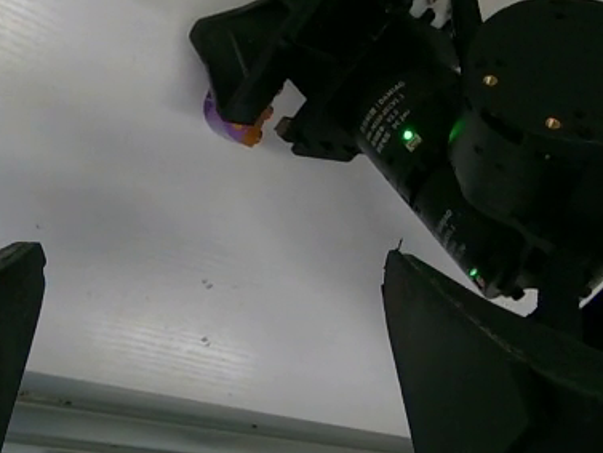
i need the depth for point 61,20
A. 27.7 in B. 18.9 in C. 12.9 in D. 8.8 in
C.
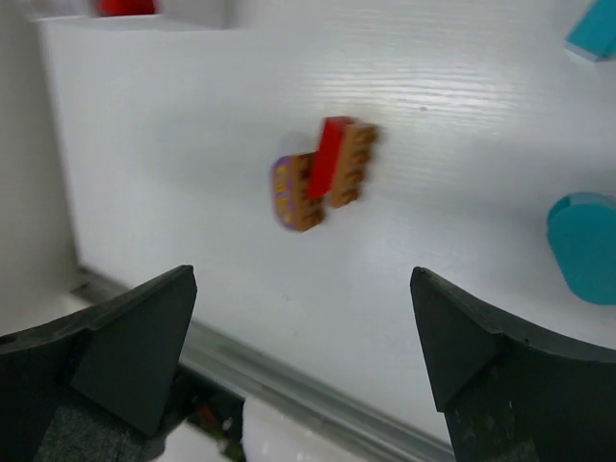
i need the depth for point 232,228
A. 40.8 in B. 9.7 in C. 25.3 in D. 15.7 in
D.
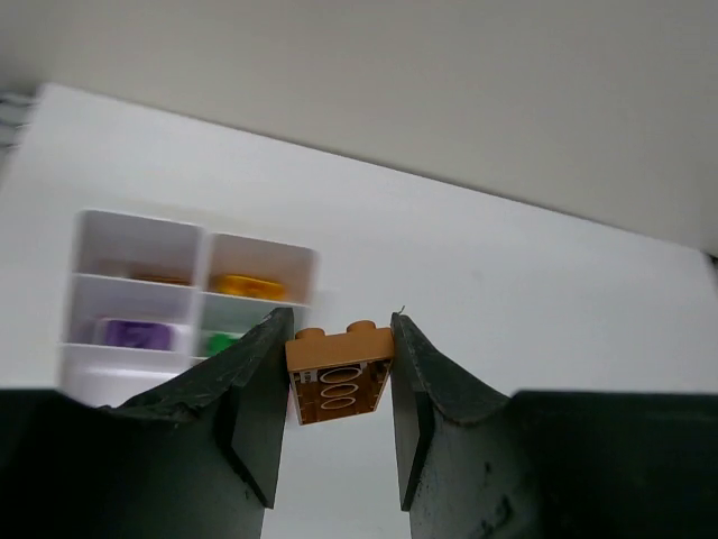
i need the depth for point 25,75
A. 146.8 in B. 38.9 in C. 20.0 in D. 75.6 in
C.
